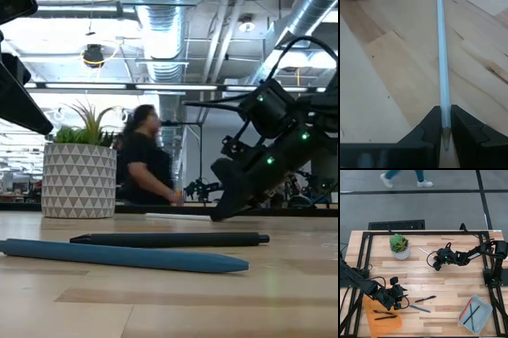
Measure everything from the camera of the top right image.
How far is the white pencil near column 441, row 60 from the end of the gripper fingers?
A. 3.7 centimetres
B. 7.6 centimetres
A. 3.7 centimetres

